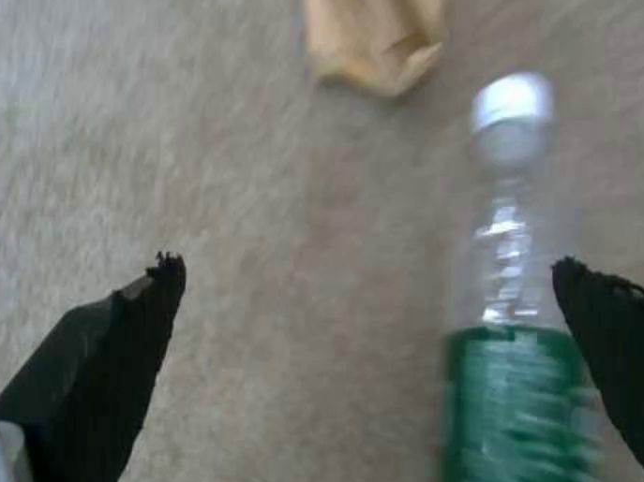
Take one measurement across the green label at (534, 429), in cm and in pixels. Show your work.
True size ~ 4.9 cm
Edges: (447, 426), (591, 431)
Apparent size = sqrt((591 - 447)**2 + (431 - 426)**2) = 144 px
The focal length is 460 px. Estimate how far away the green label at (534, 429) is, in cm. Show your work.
Distance from the camera = focal length * true size / apparent size = 460 * 4.9 / 144 = 15.7 cm
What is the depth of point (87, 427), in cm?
7.9
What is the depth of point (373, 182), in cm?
24.6
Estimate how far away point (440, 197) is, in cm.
23.6
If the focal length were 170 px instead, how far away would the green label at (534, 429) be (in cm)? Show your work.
Distance from the camera = focal length * true size / apparent size = 170 * 4.9 / 144 = 5.8 cm
